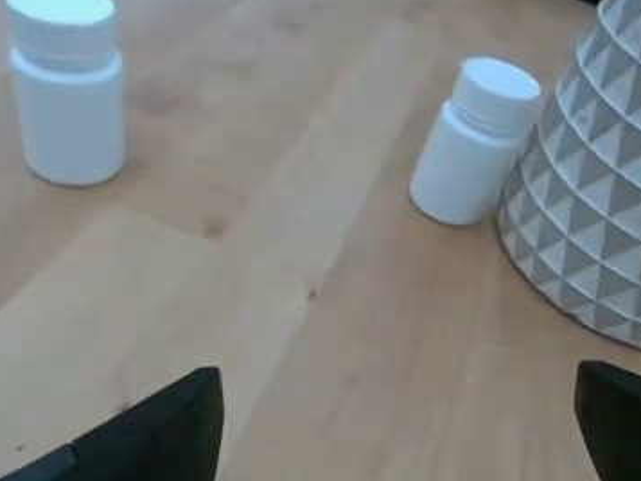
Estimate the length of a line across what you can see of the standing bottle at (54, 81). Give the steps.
Physical size ≈ 3.9 cm
Edges: (12, 84), (123, 78)
Size in the image = √((123 - 12)² + (84 - 78)²) = 111 px
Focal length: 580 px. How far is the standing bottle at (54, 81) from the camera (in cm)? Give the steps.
Depth = focal length · physical size / size in the image = 580 · 3.9 / 111 = 20.4 cm
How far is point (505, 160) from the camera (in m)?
0.26
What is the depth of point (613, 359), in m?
0.25
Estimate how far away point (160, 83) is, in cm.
31.1
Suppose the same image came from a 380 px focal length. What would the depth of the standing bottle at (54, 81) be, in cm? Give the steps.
Depth = focal length · physical size / size in the image = 380 · 3.9 / 111 = 13.4 cm
